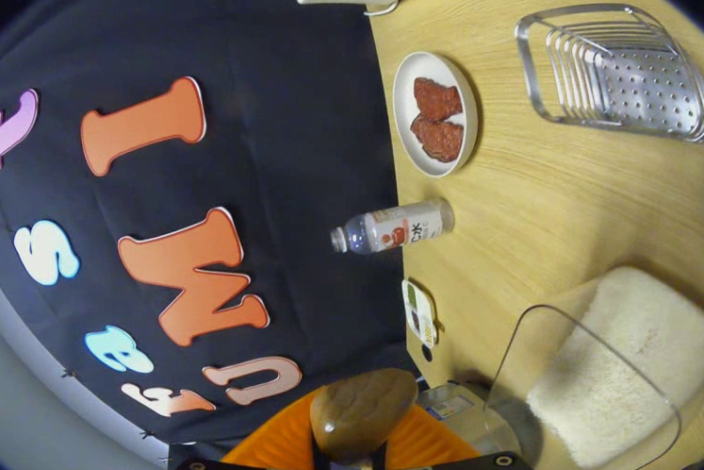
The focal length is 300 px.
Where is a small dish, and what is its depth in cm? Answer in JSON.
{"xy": [419, 312], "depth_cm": 68.4}
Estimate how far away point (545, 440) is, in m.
0.275
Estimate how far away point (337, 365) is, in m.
0.914
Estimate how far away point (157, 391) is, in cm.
75.9
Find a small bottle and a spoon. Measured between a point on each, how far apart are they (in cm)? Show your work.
Small bottle: pixel (394, 227), depth ≈ 41.9 cm
Spoon: pixel (363, 412), depth ≈ 8.8 cm
Offset in the image plane ≈ 11.9 cm
Depth offset = 41.9 - 8.8 = 33.1 cm
Straight-line distance = √(offset in the image plane² + depth offset²) = √(11.9² + 33.1²) = 35.2 cm
